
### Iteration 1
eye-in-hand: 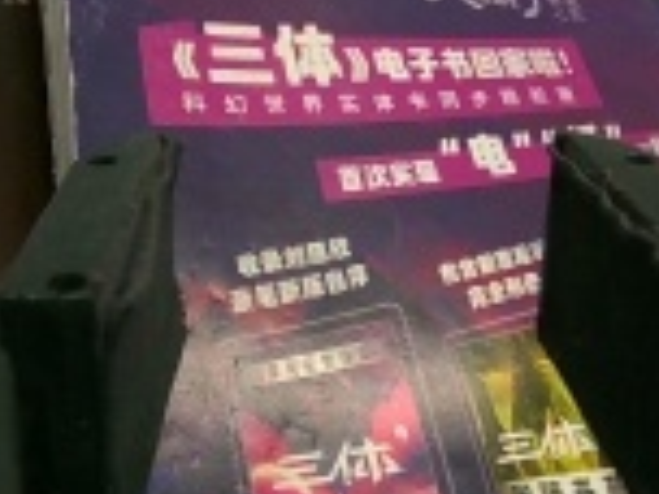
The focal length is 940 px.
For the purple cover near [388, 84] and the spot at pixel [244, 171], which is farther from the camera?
The more distant is the purple cover near [388, 84].
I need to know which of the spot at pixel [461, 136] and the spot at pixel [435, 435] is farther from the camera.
That would be the spot at pixel [461, 136].
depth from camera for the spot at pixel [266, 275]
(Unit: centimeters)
Somewhere near 17.9 centimetres.

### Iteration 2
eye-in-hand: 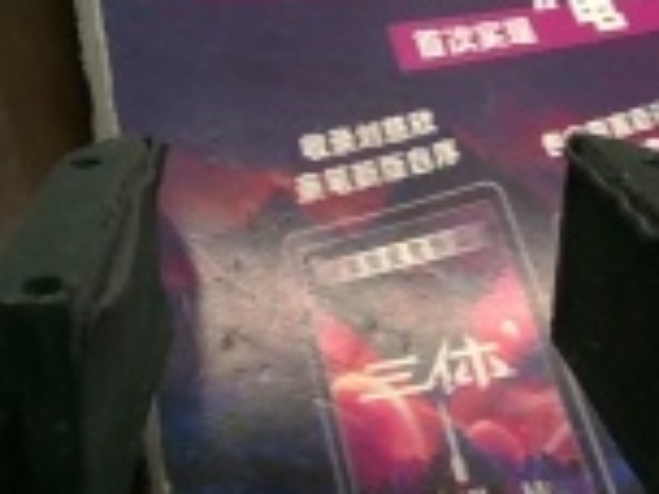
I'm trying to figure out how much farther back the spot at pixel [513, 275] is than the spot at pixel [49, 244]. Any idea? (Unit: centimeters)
That's about 7.5 centimetres.
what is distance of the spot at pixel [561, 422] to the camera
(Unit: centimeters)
About 14.4 centimetres.
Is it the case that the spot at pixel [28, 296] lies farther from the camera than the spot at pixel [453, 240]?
no
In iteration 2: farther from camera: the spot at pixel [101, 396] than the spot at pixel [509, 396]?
no
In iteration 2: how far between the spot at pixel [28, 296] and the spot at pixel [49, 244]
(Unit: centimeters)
I'd say 0.9 centimetres.
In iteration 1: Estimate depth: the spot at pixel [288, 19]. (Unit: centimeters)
I'd estimate 21.1 centimetres.
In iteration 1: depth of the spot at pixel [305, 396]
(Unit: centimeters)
Looks like 17.1 centimetres.
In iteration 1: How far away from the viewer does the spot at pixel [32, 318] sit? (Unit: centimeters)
7.2 centimetres.
